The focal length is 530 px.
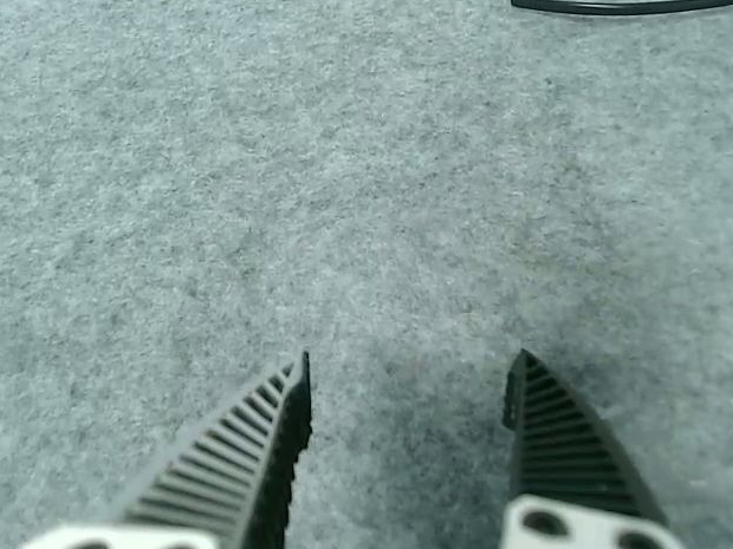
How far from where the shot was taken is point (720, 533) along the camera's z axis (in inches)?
5.74

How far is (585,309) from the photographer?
0.183 meters

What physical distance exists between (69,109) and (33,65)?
0.165 feet

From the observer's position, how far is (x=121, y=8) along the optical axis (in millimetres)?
309

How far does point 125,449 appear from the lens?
18.0 centimetres

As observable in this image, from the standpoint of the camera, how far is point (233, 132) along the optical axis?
24.6cm

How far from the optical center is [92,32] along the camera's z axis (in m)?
0.301

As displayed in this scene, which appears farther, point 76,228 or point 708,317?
point 76,228

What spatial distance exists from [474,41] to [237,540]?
24.4 cm

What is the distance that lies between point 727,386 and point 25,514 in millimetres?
228

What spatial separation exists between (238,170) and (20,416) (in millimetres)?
125

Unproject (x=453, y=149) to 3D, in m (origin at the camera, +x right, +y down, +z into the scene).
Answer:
(0.037, -0.053, 0.225)

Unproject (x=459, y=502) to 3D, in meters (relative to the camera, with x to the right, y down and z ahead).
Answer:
(0.028, 0.068, 0.158)

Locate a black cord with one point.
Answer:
[629, 6]

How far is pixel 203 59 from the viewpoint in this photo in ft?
0.904

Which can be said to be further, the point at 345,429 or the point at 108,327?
the point at 108,327

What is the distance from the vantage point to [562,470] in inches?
3.47
